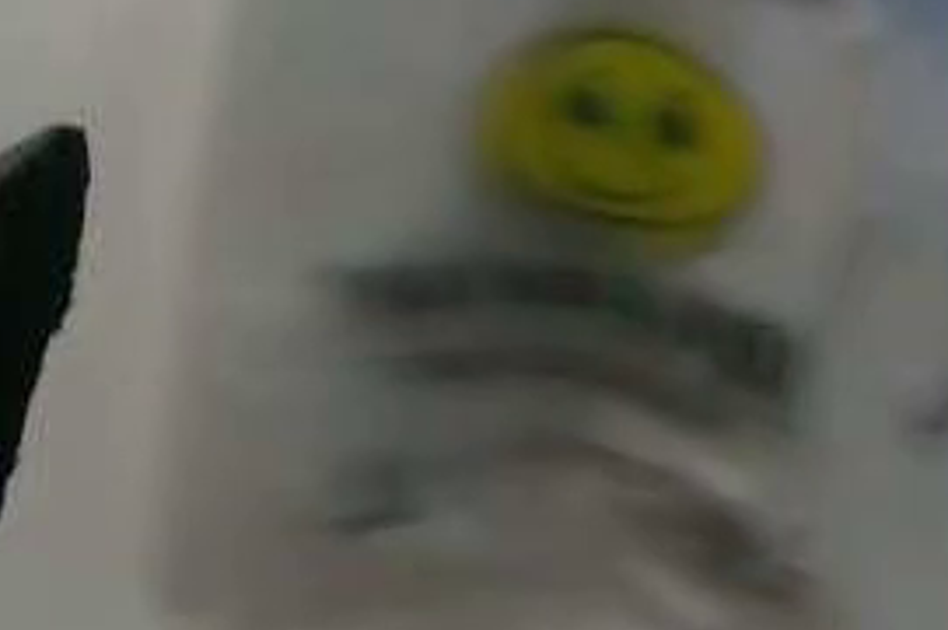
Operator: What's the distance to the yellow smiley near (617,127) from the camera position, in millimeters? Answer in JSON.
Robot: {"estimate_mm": 462}
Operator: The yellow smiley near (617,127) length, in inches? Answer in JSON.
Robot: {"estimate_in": 4.6}
